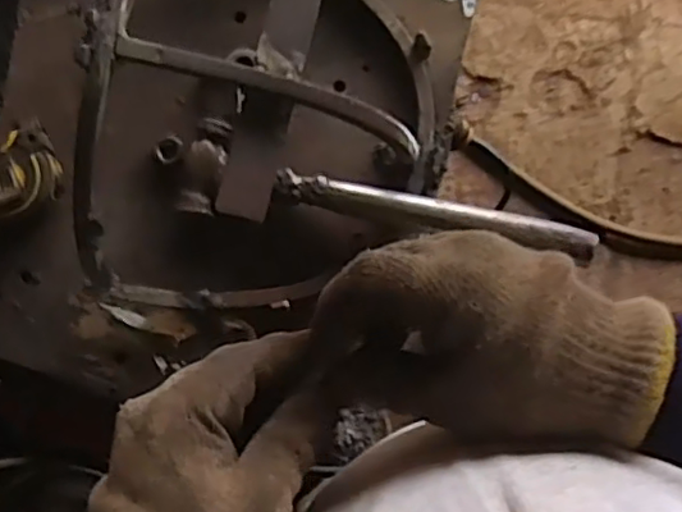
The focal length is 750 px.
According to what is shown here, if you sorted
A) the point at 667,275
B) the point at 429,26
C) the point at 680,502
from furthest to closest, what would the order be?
the point at 667,275, the point at 429,26, the point at 680,502

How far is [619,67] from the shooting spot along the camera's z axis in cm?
136.2

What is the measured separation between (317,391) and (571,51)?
116.1 cm

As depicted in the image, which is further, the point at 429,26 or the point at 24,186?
the point at 429,26

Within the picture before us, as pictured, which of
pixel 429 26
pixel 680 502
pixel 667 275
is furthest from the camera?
pixel 667 275

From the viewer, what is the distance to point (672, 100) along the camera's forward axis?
54.13 inches

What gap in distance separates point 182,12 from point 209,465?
303 mm

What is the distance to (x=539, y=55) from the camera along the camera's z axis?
135.9 cm

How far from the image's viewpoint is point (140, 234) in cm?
45.1

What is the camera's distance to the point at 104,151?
45.2 centimetres

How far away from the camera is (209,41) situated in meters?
0.483

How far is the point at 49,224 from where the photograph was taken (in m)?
0.452

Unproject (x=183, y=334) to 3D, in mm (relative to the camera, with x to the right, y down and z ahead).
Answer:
(-99, 48, 456)

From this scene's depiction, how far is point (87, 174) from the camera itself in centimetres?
36.6

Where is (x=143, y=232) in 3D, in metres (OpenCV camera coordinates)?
(-0.123, -0.015, 0.452)

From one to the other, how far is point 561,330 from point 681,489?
0.227ft

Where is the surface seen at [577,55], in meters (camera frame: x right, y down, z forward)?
(0.396, -0.347, 1.362)

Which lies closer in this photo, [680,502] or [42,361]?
[680,502]

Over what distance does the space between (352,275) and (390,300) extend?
0.019 meters

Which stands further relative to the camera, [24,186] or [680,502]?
[24,186]

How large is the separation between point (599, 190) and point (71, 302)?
108.9 centimetres

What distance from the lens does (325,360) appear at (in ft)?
1.161

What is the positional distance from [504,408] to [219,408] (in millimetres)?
118
